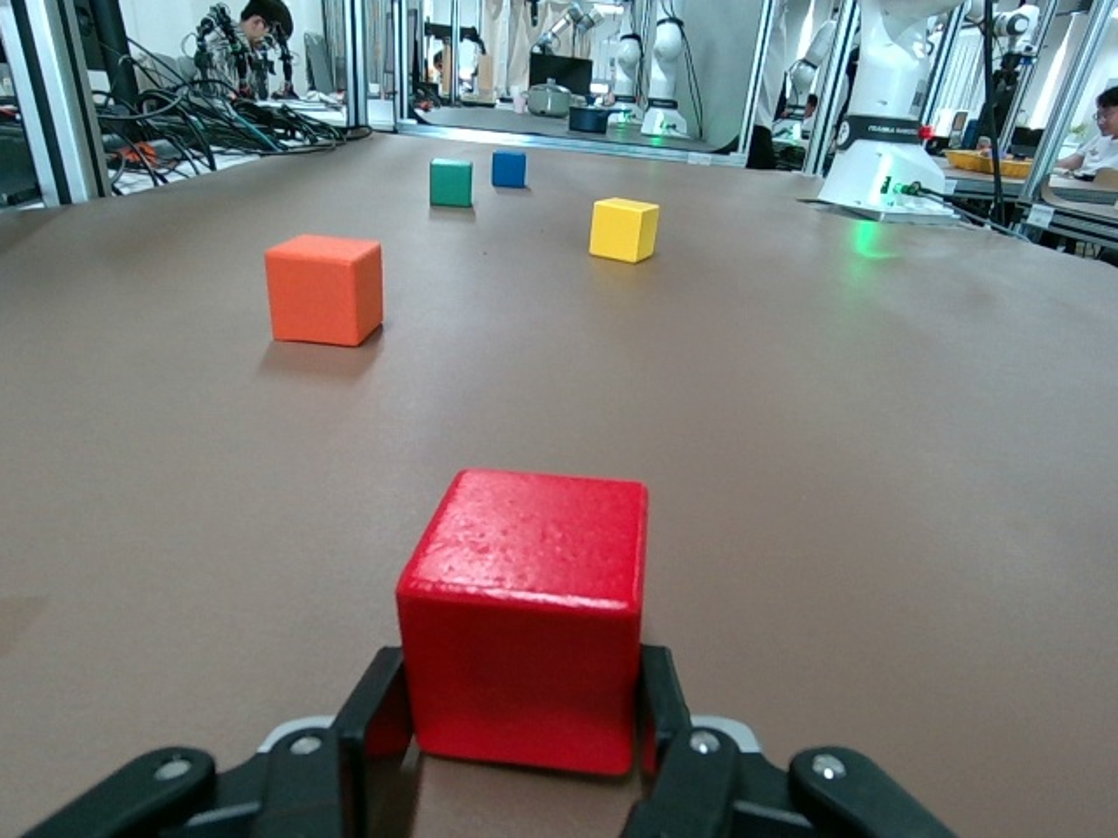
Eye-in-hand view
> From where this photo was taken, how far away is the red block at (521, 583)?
About 13.5 cm.
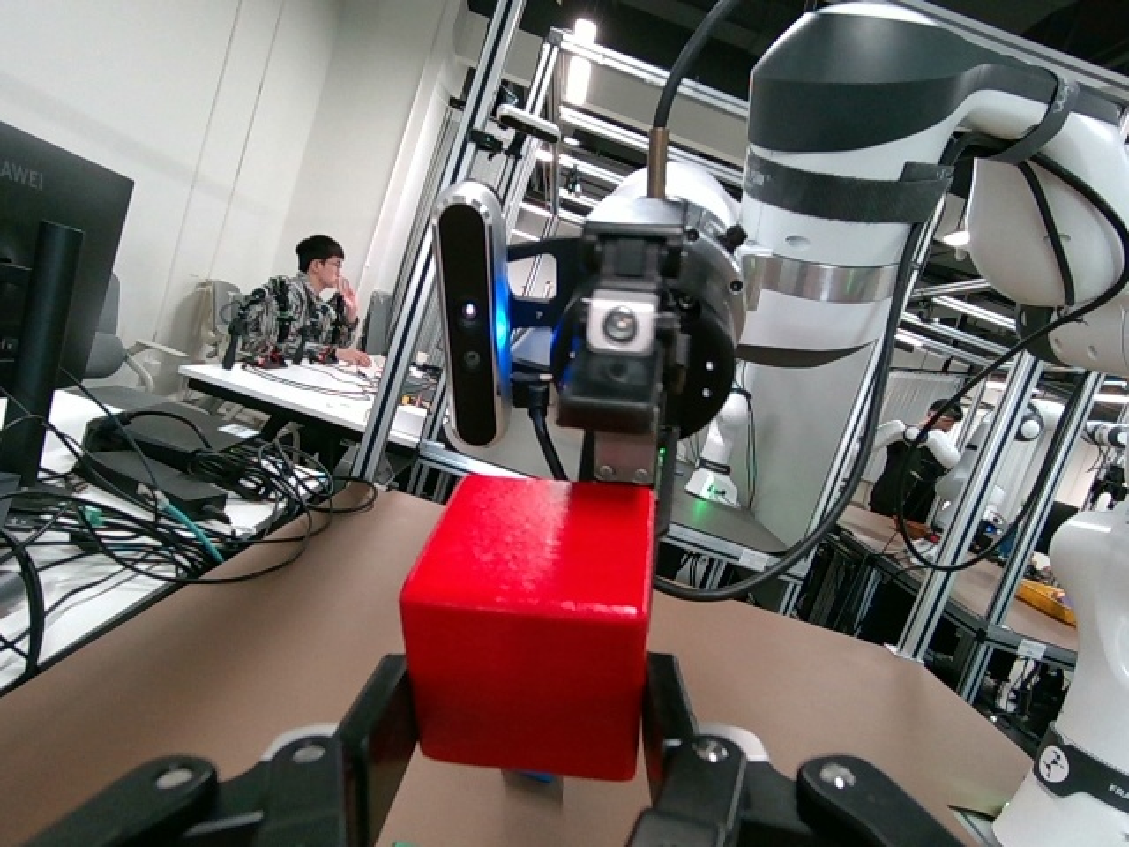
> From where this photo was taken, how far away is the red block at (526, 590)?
About 13.7 cm.
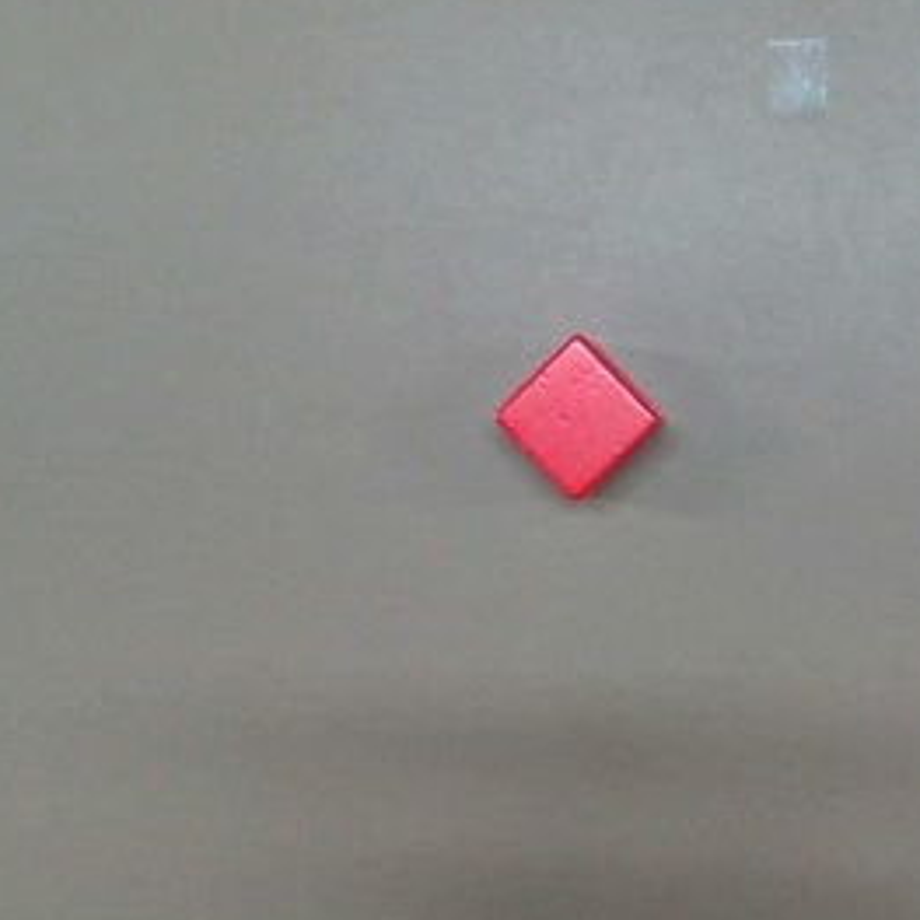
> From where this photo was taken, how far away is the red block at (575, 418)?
About 54.3 cm.
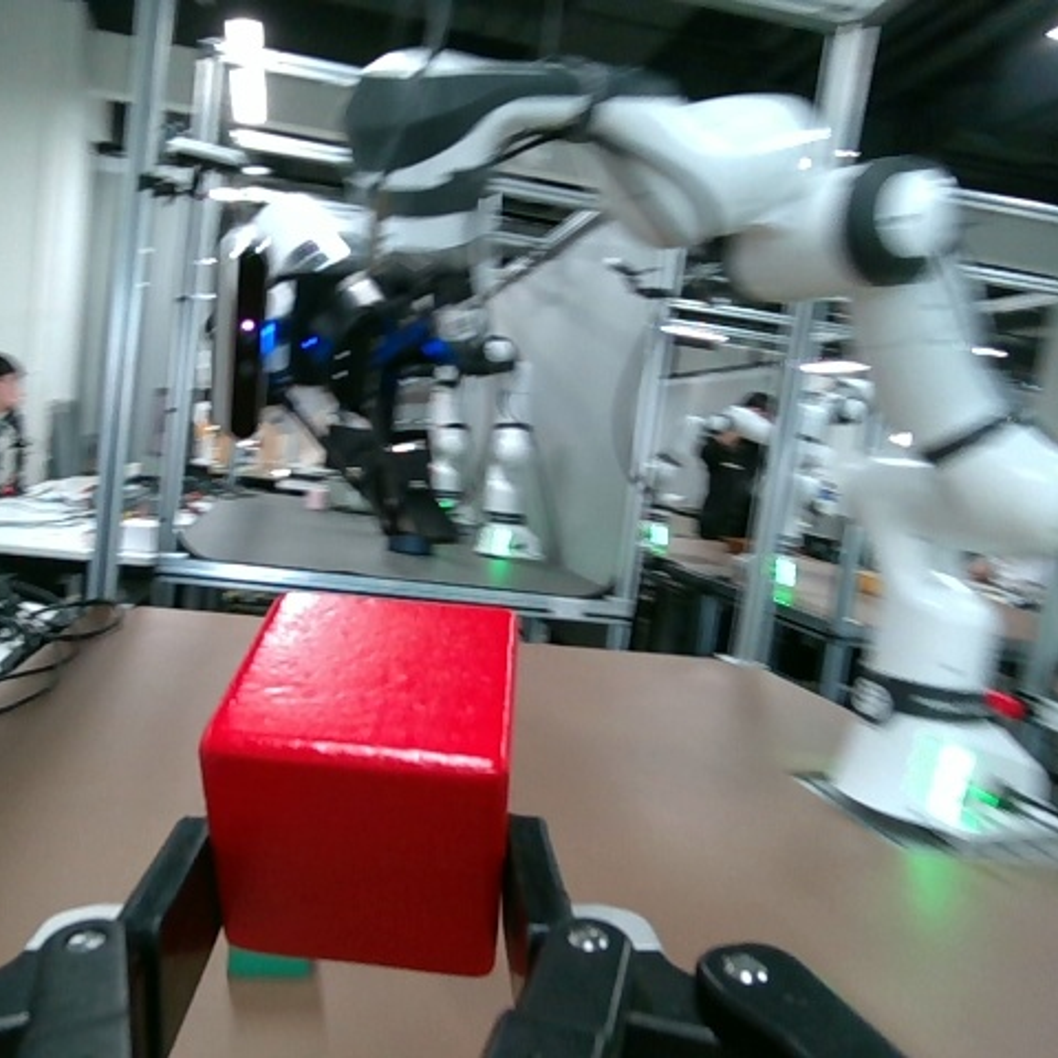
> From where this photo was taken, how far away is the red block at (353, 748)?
About 13.6 cm.
